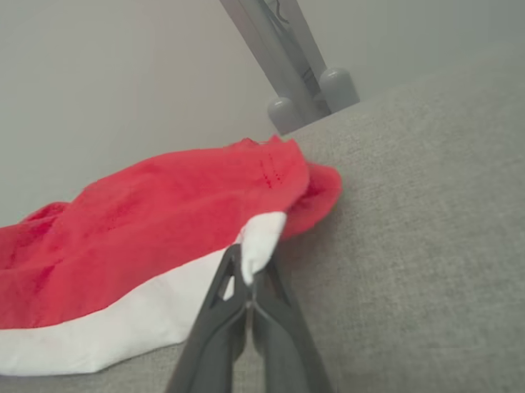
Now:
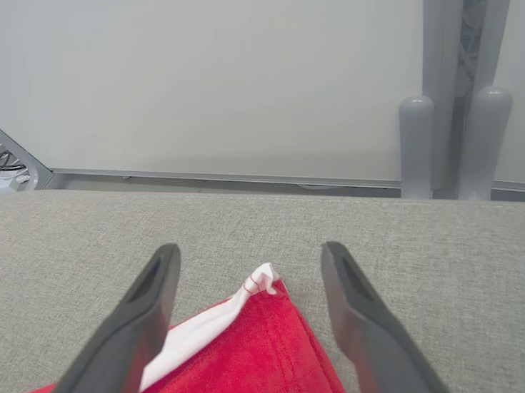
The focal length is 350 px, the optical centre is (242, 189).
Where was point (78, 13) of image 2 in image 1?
out of view
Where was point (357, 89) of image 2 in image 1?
[231, 111]
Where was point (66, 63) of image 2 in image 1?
out of view
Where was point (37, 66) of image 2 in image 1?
out of view
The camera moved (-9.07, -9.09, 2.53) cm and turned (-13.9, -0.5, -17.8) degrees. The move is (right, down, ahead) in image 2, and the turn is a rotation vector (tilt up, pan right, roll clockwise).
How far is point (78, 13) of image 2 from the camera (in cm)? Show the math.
Match in image 1: out of view, so can't triangulate
Estimated depth ≈ 43.7 cm
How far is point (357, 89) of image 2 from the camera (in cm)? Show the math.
Match in image 1: (231, 111)
Lens distortion: small
With the camera's turn undone = (231, 111) rotated by (13.9, 0.5, 17.8) degrees = (274, 17)
Shift in x = 274 − 357 = -83 px
Pixels from centre = 274 − 242 = 32 px
Depth = (focal length × move right − pixels from centre × move ahead) / shift = (350 × (-9.07) − 32 × 2.53) / (-83) = (-3174.5 − 80.96) / (-83) = -3255.46 / (-83) = 39.2 cm
